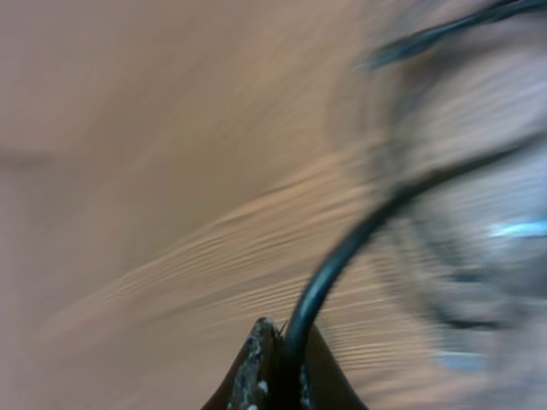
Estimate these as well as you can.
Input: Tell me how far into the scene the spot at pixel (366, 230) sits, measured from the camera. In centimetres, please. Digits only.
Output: 26.5
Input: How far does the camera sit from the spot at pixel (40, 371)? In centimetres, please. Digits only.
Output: 79.5
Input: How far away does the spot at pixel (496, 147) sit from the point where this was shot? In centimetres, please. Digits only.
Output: 20.7
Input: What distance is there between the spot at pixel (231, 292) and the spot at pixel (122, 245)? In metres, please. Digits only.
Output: 0.263
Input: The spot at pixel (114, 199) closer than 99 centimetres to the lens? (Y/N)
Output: Y.
